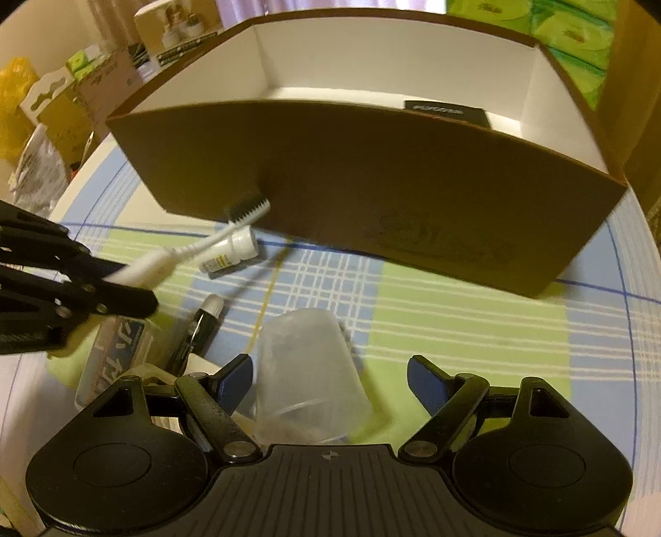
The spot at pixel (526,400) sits 6.9 centimeters from the camera.
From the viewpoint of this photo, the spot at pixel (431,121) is 11.1 centimeters away.
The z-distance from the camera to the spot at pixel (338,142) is 13.9 centimeters.
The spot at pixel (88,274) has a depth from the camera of 13.3 centimeters.
